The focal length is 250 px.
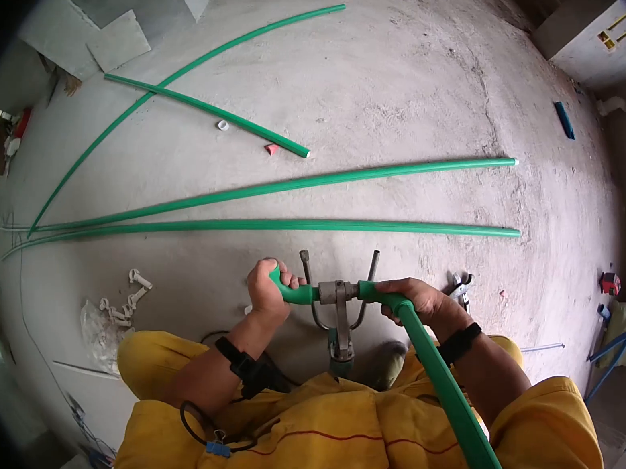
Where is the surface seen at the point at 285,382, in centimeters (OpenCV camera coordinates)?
(-8.2, 40.0, 58.3)

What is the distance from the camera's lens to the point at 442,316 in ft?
1.088

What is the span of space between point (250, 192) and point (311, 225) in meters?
0.196

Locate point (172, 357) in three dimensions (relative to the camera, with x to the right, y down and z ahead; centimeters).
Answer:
(-23.6, 19.9, 32.3)

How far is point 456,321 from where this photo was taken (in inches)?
12.28

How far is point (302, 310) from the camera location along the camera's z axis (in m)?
0.629

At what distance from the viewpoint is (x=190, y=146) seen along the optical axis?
665mm

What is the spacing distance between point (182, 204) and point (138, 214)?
0.197 metres

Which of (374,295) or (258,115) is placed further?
(258,115)

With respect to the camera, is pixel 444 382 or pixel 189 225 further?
pixel 189 225

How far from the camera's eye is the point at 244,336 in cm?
33.4

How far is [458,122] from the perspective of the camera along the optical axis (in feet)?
2.030

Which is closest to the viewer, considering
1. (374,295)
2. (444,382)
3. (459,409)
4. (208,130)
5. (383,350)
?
(459,409)

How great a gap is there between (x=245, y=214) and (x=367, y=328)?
449mm

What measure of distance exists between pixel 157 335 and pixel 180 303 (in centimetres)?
36.6

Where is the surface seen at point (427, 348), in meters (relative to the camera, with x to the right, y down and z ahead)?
(0.135, 0.138, 0.251)

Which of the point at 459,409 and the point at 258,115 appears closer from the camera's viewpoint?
the point at 459,409

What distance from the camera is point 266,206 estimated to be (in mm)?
644

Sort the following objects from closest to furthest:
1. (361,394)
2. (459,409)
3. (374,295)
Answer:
(459,409)
(361,394)
(374,295)

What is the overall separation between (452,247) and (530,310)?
42.7 cm

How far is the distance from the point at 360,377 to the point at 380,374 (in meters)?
0.055

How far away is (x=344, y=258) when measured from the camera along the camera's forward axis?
632mm

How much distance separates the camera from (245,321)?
1.163 ft
